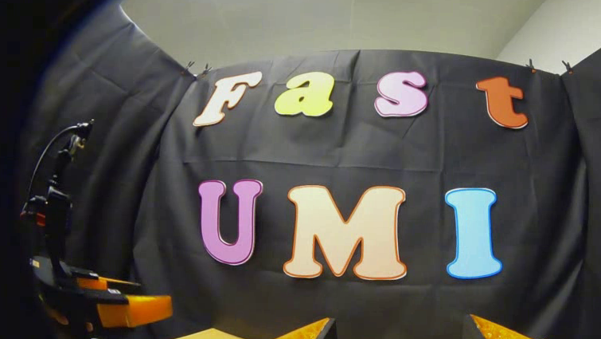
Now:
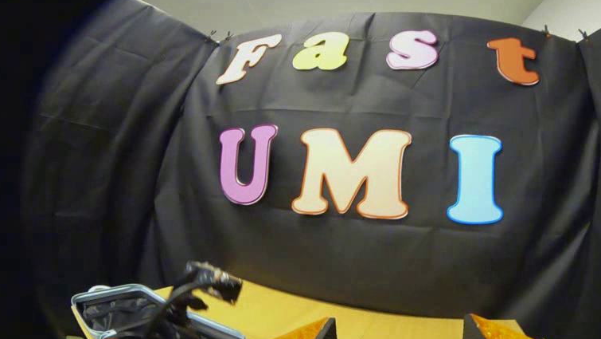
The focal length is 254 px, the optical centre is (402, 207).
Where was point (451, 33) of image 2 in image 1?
[440, 74]
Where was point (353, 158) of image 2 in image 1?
[345, 218]
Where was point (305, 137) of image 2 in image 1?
[292, 195]
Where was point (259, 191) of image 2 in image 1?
[246, 251]
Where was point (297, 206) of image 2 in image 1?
[289, 269]
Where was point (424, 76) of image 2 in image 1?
[415, 124]
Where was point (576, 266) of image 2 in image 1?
[572, 303]
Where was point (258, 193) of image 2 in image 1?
[245, 254]
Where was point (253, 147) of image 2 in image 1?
[236, 204]
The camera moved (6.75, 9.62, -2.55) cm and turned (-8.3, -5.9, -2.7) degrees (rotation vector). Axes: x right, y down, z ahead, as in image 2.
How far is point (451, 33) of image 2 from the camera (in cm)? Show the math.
In image 1: (440, 74)
Lens distortion: too large to triangulate
Estimated depth ≈ 84.9 cm
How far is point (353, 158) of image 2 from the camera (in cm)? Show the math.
In image 1: (345, 218)
Lens distortion: too large to triangulate
Estimated depth ≈ 82.3 cm
